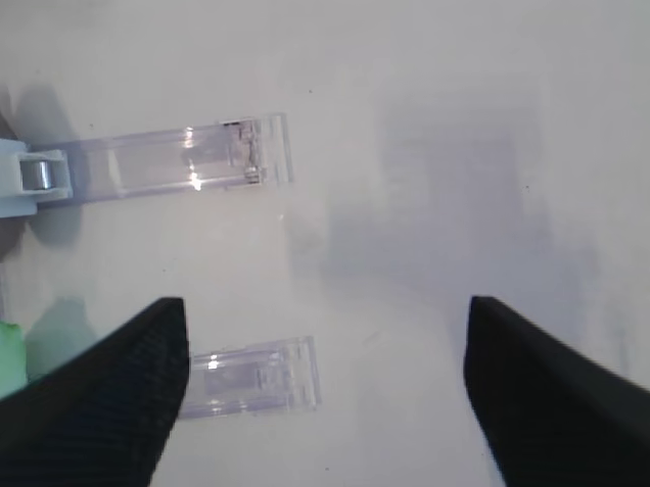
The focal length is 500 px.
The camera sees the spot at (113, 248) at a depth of 27.7cm.
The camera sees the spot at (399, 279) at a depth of 27.9cm.
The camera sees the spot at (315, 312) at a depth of 28.0cm.
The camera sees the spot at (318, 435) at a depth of 28.6cm.
